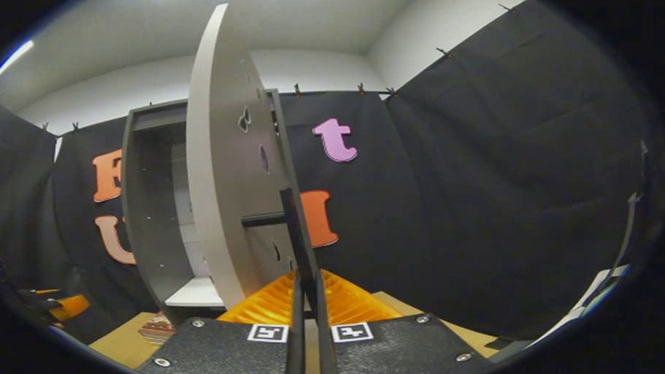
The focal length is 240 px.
### Give me the depth of pixel [359, 65]. No need to be exact.
approx. 2.23 meters

### How far does the camera sit from pixel [159, 67]? No need to be exact.
approx. 1.36 meters

### what is distance of pixel [114, 147] to the camera
No need to be exact.
approx. 0.72 meters

### Of pixel [407, 262] and pixel [176, 122], which is a longer way from the camera?
pixel [407, 262]

### Pixel [427, 145] closer than 1.9 meters to the lens? Return a boolean.
true

### Give me the range from the camera to pixel [164, 63]. No need to be exact.
approx. 1.39 meters

### distance from pixel [164, 63] to pixel [159, 67]? No need to be exact.
approx. 0.06 meters

